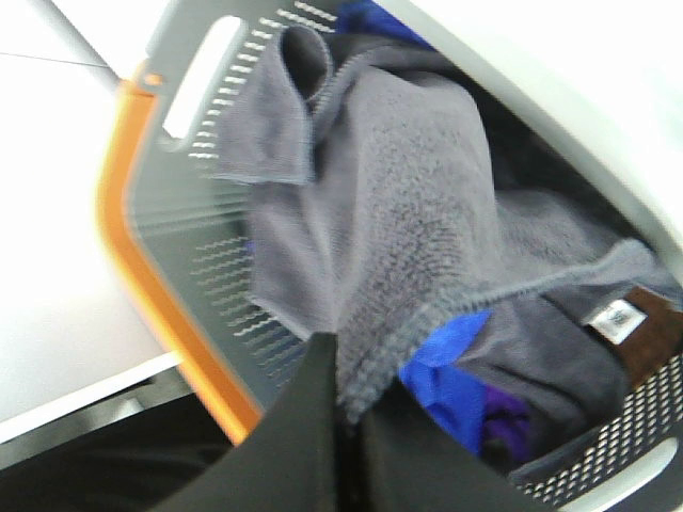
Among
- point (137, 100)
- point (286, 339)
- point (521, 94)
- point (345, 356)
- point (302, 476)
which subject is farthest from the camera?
point (286, 339)

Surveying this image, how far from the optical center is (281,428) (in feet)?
0.26

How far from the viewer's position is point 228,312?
41.6cm

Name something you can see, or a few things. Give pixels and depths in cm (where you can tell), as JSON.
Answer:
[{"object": "blue cloth", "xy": [443, 373], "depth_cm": 42.8}, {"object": "towel", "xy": [395, 213]}, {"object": "grey perforated basket", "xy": [215, 277], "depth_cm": 43.3}]

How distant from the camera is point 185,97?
0.38 metres

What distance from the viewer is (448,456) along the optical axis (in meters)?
0.07

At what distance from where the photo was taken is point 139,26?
0.59 meters

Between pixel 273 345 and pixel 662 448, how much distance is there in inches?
10.38

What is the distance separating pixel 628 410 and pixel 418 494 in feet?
1.14

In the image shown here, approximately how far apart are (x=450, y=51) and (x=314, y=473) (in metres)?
0.24

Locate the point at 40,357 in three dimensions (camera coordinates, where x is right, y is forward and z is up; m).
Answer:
(-0.208, 0.369, -0.087)

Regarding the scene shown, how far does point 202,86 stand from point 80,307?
0.20 metres

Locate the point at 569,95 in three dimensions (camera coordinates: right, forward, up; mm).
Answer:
(167, 386, 100)

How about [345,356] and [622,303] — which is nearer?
[345,356]

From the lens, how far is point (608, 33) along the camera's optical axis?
367 millimetres

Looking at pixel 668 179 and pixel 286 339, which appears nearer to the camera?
pixel 668 179

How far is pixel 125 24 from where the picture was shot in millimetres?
605

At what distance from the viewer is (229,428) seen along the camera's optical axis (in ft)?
1.14
